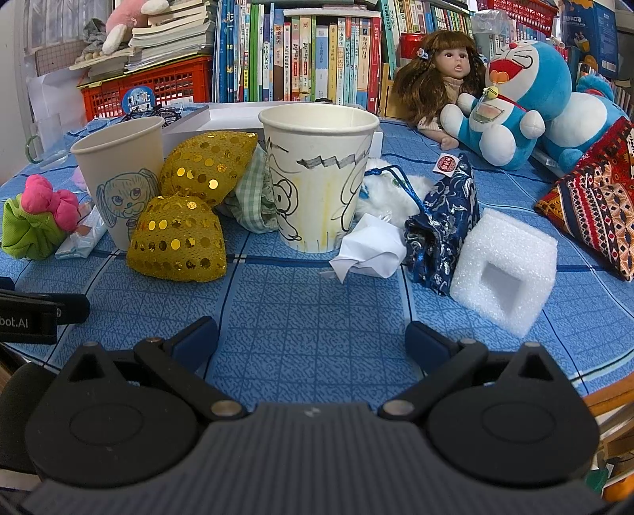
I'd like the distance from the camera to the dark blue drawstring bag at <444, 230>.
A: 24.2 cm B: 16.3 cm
B
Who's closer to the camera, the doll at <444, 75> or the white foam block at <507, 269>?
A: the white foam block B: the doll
A
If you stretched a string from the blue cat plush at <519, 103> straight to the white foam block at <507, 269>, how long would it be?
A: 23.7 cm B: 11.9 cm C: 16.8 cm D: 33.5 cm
D
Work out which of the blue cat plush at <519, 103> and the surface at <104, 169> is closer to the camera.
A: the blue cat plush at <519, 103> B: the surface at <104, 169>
B
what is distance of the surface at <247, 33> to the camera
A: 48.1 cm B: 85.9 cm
A
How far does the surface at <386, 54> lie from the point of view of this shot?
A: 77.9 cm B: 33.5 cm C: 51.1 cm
C
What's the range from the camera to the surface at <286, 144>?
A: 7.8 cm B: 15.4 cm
B
